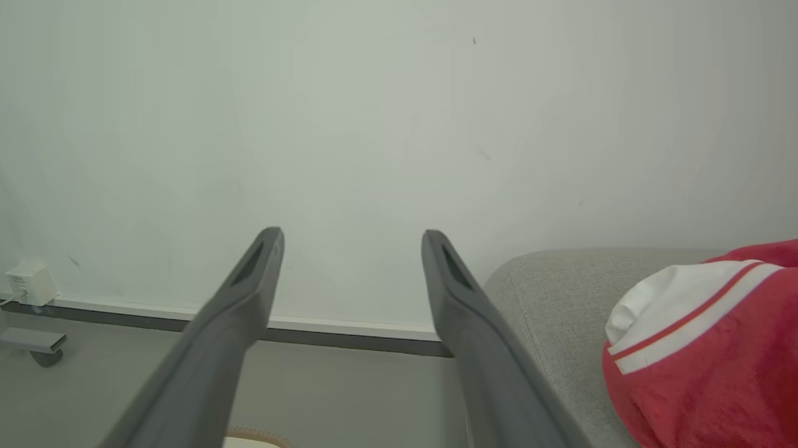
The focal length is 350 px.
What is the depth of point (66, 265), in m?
0.828
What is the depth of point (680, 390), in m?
0.200
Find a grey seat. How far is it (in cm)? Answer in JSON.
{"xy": [554, 290], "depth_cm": 38.2}
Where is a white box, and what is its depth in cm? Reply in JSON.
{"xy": [29, 276], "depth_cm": 81.0}
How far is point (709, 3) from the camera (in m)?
0.418
